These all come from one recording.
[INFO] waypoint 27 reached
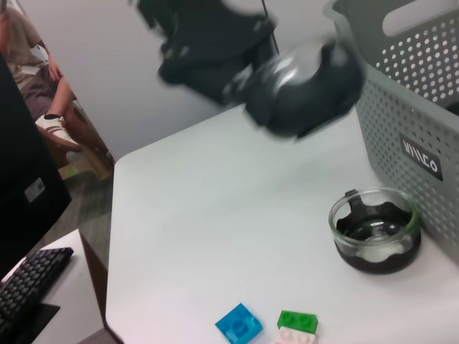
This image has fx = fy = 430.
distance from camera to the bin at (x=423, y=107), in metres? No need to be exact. roughly 0.29 m
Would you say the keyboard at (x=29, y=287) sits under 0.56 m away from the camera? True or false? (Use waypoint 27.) false
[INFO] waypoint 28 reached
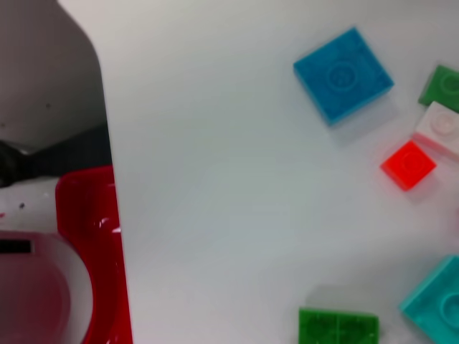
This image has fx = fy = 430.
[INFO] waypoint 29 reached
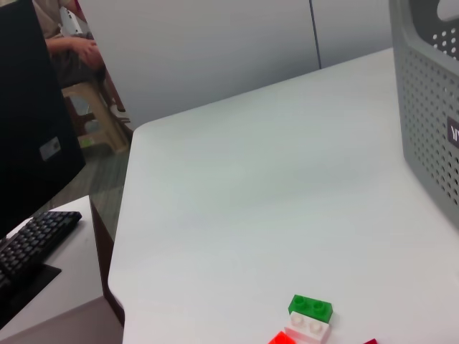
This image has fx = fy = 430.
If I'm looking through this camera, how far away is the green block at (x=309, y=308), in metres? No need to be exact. roughly 0.34 m
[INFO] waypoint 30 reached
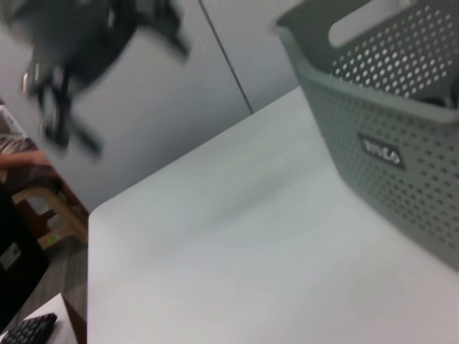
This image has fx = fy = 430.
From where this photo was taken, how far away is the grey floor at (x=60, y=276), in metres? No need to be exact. roughly 2.23 m
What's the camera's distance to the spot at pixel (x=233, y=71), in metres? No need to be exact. roughly 0.82 m
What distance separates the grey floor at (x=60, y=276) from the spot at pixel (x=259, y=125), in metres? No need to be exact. roughly 1.85 m
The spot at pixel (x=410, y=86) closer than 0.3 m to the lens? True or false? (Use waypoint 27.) false
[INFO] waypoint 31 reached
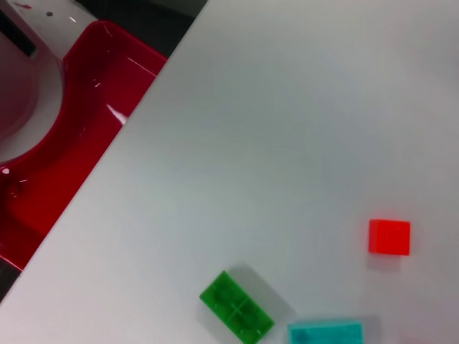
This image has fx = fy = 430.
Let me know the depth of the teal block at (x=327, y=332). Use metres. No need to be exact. roughly 0.19 m
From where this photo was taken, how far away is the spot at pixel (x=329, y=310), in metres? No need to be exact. roughly 0.20 m
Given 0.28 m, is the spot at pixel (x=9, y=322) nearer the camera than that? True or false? true
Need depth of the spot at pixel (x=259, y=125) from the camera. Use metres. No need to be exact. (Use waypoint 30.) roughly 0.75 m
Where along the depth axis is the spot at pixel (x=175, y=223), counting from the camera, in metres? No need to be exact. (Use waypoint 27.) roughly 0.56 m
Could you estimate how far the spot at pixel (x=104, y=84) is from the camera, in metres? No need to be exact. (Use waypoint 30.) roughly 0.78 m
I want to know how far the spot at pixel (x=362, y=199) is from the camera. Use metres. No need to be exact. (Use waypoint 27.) roughly 0.41 m
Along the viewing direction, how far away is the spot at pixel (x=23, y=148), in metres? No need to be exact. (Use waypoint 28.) roughly 0.92 m
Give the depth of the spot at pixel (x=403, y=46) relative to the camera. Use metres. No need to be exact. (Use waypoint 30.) roughly 0.51 m
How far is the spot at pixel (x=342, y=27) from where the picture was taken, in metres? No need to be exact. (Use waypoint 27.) roughly 0.38 m
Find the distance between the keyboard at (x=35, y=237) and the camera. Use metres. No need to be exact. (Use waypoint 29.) roughly 0.87 m
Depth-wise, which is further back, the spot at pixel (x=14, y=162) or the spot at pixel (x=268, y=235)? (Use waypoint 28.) the spot at pixel (x=14, y=162)
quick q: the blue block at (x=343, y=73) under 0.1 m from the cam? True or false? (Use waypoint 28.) false
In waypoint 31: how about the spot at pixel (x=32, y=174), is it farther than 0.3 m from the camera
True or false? true
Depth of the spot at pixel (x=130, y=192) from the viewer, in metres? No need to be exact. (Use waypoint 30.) roughly 0.77 m
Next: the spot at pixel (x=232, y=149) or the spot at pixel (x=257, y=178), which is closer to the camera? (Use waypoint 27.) the spot at pixel (x=257, y=178)
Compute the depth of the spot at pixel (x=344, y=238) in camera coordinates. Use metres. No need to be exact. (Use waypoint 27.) roughly 0.37 m
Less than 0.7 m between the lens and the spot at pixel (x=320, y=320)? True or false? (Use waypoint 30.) true
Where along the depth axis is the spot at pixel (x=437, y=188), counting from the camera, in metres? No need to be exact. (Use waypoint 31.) roughly 0.21 m
